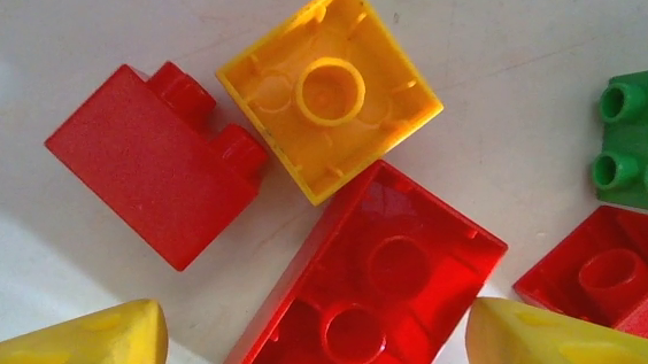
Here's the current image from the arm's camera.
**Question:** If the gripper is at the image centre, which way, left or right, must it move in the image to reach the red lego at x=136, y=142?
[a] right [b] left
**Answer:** b

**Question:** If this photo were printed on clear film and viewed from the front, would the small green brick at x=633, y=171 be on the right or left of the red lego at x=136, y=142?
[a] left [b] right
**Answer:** b

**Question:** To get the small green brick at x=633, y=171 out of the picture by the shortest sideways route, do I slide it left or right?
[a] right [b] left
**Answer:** a

